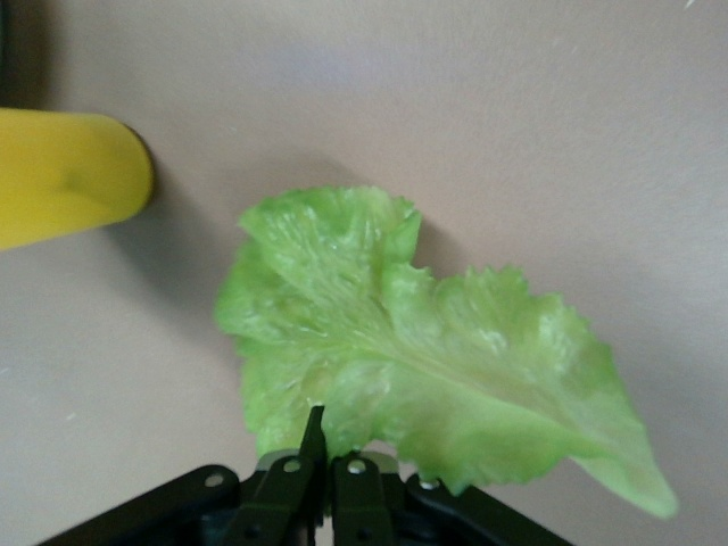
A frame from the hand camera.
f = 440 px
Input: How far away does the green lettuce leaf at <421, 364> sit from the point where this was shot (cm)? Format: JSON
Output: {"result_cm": 13.2}
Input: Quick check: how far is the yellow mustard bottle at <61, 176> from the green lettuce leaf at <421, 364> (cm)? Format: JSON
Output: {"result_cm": 13.7}
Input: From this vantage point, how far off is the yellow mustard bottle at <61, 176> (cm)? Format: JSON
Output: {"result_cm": 15.0}
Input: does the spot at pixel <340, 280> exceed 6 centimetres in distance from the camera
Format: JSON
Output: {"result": true}
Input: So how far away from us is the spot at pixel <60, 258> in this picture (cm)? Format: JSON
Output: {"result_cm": 22.3}
